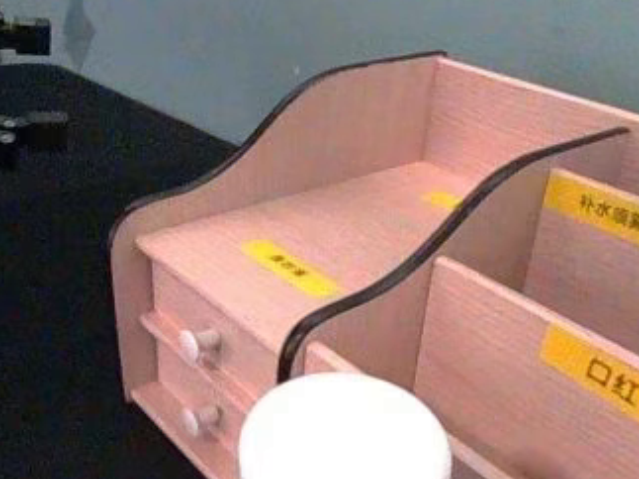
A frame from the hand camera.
How far does the spot at 382,115 lie from the point of view of this shot (cm)? Digits only. 39.1
How far does the spot at 70,371 lie from the point of view of this shot (cm)? Digits only. 37.4
How far does the spot at 109,109 lie from the point of view of this shot (cm)? Digits only. 74.1
How far does the spot at 279,339 lie from the point of view of this shot (cm)? Digits only. 26.3
How far does the spot at 2,349 lie from the point of view of this shot (cm)? Digits only. 38.5
How far does the spot at 624,315 lie from the point of view of this shot (cm)? Digits only. 29.1
